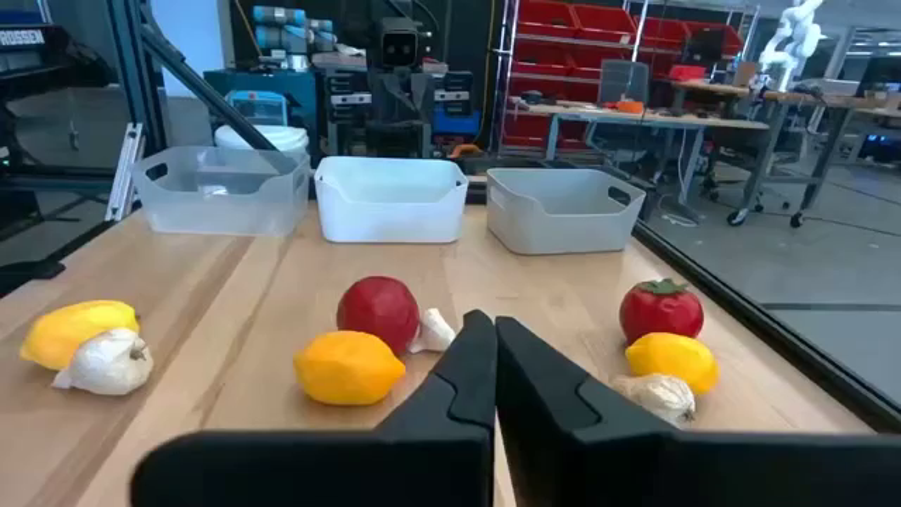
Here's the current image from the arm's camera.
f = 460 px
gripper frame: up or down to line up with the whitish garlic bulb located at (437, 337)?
down
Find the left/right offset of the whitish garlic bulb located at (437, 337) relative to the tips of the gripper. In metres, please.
0.025 metres left
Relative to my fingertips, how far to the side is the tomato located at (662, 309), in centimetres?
16.9 centimetres right
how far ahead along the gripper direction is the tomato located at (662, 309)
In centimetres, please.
about 25.5 centimetres
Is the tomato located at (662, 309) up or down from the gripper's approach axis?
down
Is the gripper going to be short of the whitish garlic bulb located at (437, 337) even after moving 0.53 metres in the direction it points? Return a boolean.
false
